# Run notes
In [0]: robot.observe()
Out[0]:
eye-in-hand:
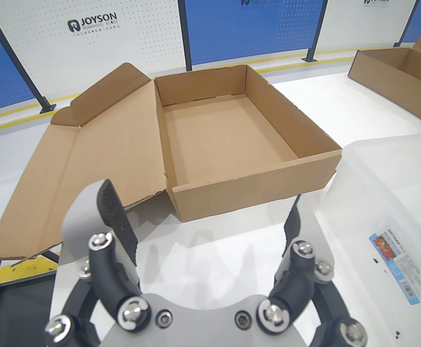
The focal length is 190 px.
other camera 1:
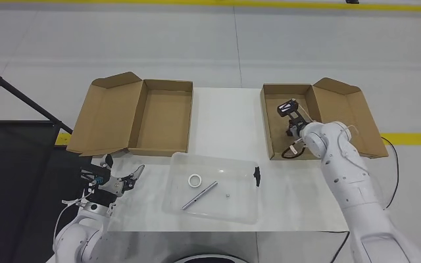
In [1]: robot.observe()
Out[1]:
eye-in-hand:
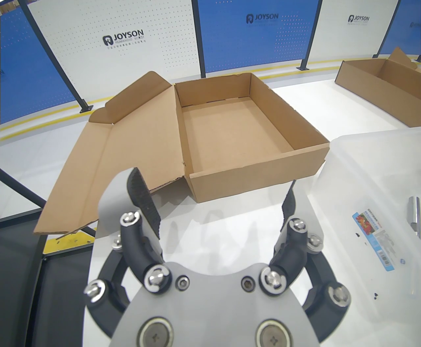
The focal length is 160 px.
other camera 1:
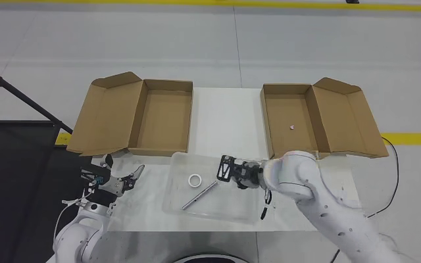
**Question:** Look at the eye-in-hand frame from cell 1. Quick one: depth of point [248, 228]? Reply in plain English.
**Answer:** The scene depth at point [248, 228] is 8.9 in.

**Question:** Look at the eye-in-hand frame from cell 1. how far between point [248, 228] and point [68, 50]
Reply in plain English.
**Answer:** From point [248, 228] to point [68, 50] it is 83.4 in.

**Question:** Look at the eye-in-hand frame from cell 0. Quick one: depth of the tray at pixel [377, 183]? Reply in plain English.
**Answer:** Seen from the camera, the tray at pixel [377, 183] lies at a depth of 6.6 in.

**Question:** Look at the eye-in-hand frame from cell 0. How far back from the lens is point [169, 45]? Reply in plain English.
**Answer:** Looking through the camera, point [169, 45] is about 68.1 in away.

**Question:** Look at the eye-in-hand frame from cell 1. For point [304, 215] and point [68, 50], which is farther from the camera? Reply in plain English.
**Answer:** Of point [304, 215] and point [68, 50], the camera is farther from point [68, 50].

